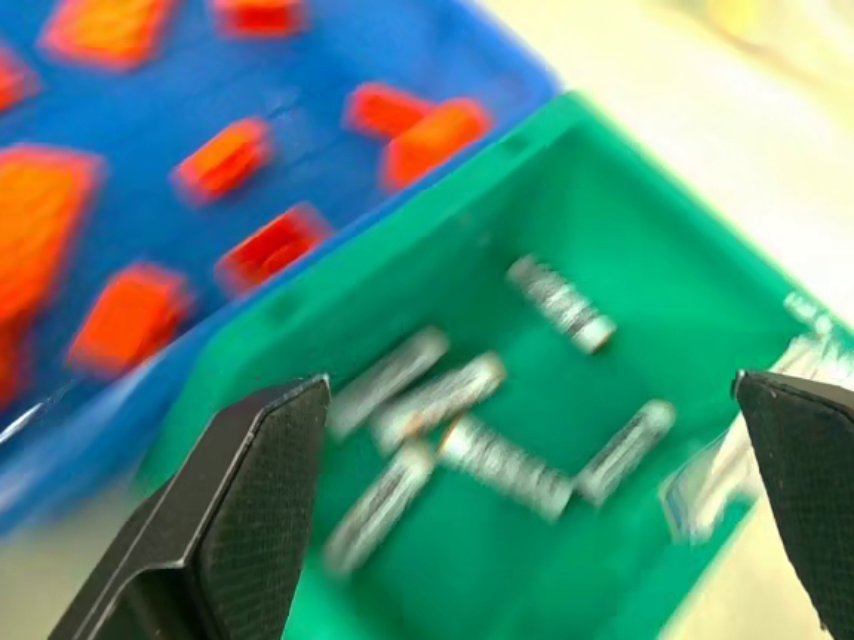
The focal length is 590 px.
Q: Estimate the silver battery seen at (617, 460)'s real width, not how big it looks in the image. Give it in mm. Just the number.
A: 15
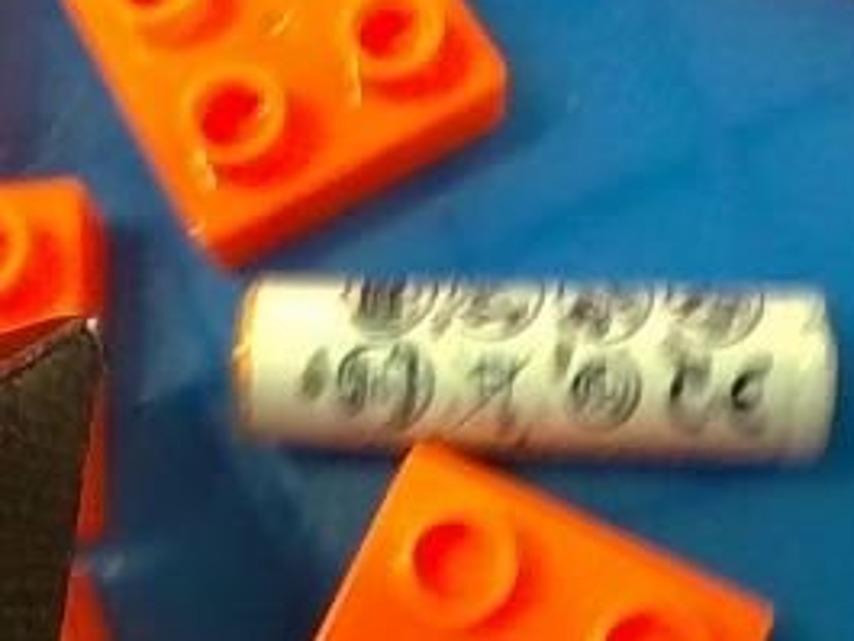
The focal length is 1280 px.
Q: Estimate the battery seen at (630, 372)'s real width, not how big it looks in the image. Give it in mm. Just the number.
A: 15
